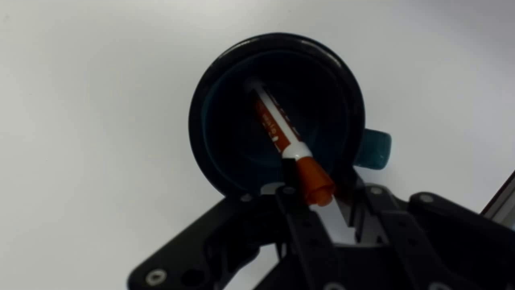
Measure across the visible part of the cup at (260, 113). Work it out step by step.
Physical size ≈ 9.7 cm
Edges: (188, 130), (361, 91)
Size in pixels = √((361 - 188)² + (130 - 91)²) = 177 px
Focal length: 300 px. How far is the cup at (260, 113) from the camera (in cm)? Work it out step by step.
Depth = focal length × physical size / size in pixels = 300 × 9.7 / 177 = 16.4 cm
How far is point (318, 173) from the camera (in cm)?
15.5
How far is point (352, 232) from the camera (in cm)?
27.5
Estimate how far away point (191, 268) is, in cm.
8.5
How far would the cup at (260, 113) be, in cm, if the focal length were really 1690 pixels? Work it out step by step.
Depth = focal length × physical size / size in pixels = 1690 × 9.7 / 177 = 92.6 cm
